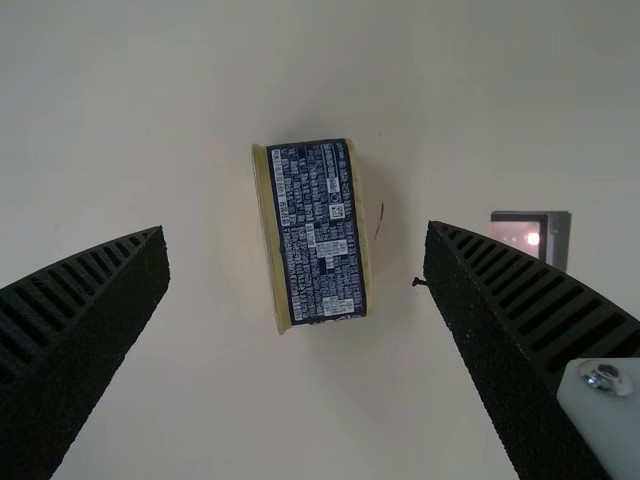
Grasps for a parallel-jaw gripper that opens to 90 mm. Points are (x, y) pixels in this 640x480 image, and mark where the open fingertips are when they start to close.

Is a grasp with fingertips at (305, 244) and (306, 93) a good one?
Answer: No

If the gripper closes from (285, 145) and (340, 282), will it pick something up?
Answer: No

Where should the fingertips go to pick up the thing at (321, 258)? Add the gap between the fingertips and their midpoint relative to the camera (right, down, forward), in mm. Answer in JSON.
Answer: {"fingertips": [[251, 240], [380, 223]], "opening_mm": 73, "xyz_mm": [-3, -4, 222]}

